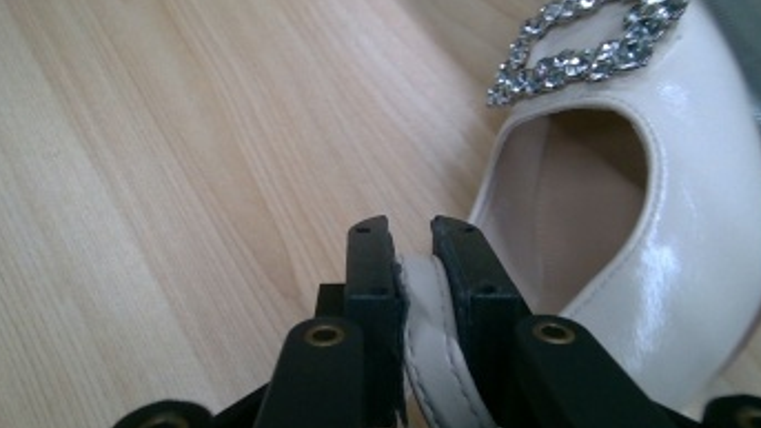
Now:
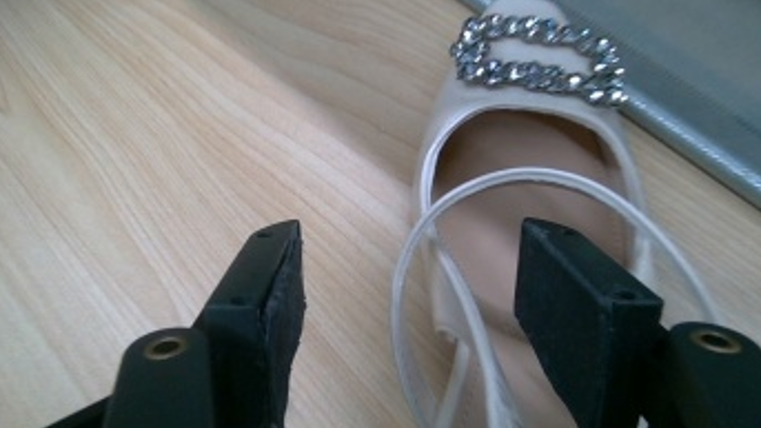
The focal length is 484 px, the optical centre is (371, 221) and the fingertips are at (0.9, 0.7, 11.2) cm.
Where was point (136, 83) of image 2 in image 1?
[275, 2]
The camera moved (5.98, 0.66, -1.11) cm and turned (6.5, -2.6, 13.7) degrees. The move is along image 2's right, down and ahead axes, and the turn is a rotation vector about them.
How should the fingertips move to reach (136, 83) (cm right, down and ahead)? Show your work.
In image 1: (275, 2)
Lens distortion: small
Corrected for the turn = (275, 2) rotated by (-6.5, 2.6, -13.7) degrees = (261, 91)
Disparity in x = 261 - 136 = 125 px
Pixels from centre = 261 - 371 = -110 px
Depth = (focal length * move right - pixels from centre * move ahead) / disparity = (484 * 5.98 - (-110) * (-1.11)) / 125 = (2894.32 - 122.1) / 125 = 2772.22 / 125 = 22.2 cm
Right of the camera = (x - centre x) * depth / focal length = (136 - 371) * 22.2 / 484 = -10.8 cm
Down from the camera = (y - centre y) * depth / focal length = (83 - 221) * 22.2 / 484 = -6.3 cm
Offset = (right, down, depth) - fingertips = (-10.8, -6.3, 22.2) - (0.9, 0.7, 11.2) = (-11.7, -7.0, 11.0) cm
If I closed now, would that point be between the fingertips? no
